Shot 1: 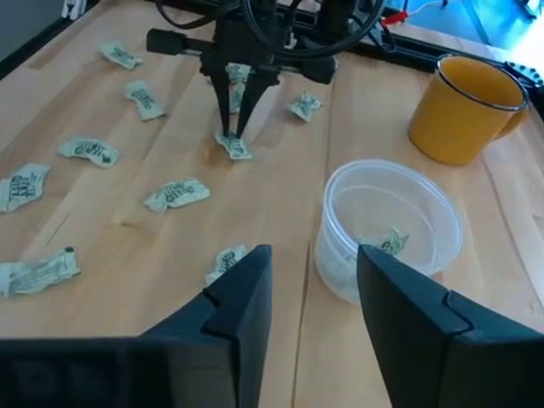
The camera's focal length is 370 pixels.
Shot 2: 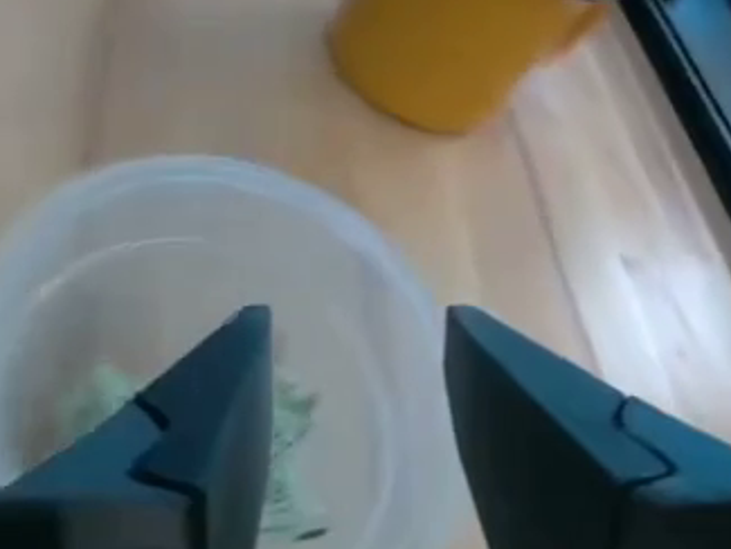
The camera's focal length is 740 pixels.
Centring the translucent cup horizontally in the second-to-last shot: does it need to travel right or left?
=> left
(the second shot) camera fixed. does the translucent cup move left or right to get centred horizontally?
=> right
